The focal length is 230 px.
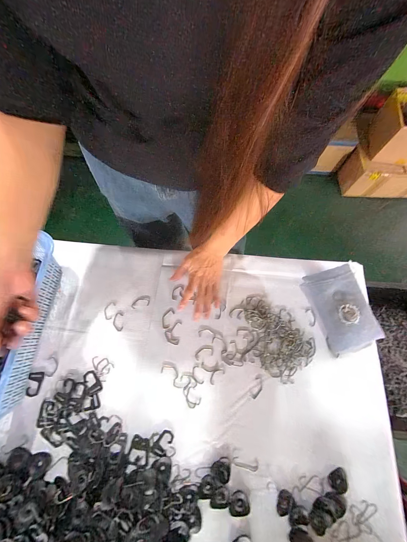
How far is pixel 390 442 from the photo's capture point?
1.376ft

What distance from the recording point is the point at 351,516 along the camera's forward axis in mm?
383

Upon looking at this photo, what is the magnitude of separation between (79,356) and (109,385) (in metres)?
0.082

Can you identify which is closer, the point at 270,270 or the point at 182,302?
the point at 182,302

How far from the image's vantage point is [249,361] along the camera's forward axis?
45.4 centimetres

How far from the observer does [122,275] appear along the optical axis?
1.658 ft

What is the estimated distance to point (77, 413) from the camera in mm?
419

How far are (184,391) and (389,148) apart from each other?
1352mm

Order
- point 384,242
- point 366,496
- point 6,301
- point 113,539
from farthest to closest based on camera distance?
1. point 384,242
2. point 366,496
3. point 113,539
4. point 6,301

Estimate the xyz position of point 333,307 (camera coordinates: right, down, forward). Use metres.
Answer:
(0.268, 0.075, 0.462)

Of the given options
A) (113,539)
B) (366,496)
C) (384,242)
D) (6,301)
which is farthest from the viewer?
(384,242)

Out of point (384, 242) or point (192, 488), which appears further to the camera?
point (384, 242)

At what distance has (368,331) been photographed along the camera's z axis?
448 millimetres

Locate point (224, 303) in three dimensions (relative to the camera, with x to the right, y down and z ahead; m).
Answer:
(0.045, 0.070, 0.487)

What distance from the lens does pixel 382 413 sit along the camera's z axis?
0.428 m

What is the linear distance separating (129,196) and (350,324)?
520mm

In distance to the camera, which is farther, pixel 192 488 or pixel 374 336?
pixel 374 336

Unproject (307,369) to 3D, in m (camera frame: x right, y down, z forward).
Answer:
(0.208, 0.197, 0.453)

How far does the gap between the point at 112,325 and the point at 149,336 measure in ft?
0.265

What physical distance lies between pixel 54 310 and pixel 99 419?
9.11 inches

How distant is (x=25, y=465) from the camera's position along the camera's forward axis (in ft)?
1.287

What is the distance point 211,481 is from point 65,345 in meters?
0.364

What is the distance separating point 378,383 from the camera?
44.8 centimetres
